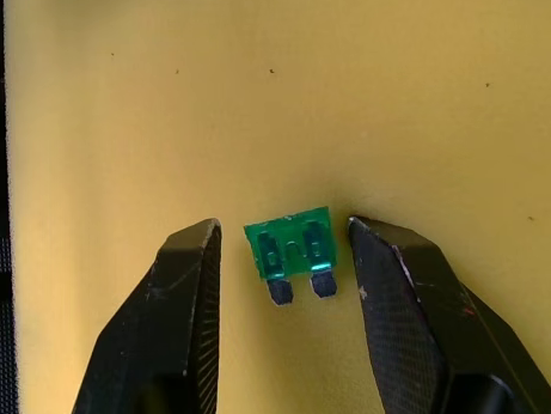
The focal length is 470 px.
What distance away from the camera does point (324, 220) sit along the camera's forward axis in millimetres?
93

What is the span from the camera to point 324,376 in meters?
0.10

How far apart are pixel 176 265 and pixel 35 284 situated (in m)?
0.11

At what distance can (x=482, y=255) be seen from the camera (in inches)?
3.14

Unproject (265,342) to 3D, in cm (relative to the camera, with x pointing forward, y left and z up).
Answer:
(10.3, 0.2, -2.9)

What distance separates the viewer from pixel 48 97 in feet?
0.50

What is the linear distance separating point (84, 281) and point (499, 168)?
4.60 inches

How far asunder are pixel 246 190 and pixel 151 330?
0.05 meters

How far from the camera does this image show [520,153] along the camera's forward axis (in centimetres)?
7.7

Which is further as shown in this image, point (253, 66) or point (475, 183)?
point (253, 66)

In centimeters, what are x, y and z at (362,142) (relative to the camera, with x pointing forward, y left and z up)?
(9.3, -1.7, 1.3)

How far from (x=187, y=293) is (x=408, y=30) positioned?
62mm

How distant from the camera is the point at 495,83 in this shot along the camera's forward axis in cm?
8.0

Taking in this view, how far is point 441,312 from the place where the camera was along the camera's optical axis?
2.59 inches

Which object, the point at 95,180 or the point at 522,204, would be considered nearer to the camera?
the point at 522,204

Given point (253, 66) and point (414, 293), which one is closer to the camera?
point (414, 293)

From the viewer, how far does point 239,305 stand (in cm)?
10.7

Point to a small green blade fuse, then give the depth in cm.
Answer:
(292,251), 9.5 cm
